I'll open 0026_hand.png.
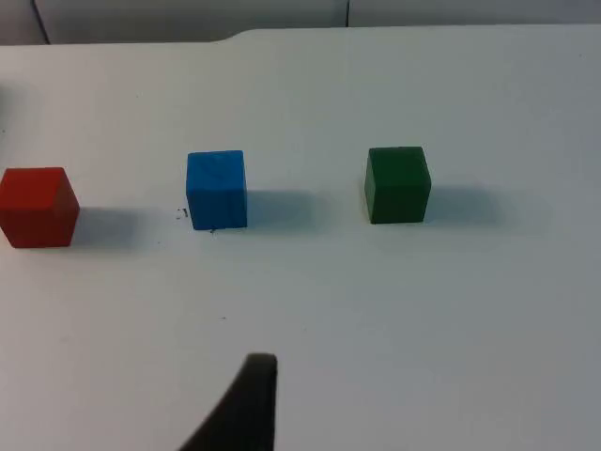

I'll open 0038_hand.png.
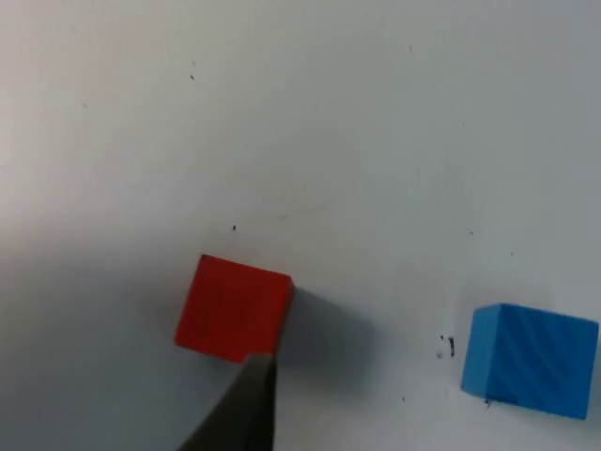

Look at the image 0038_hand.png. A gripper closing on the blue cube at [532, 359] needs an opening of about 6.6 centimeters.
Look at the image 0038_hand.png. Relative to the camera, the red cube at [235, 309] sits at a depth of 29.4 centimeters.
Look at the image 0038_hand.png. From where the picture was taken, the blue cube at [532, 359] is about 28.3 centimeters away.
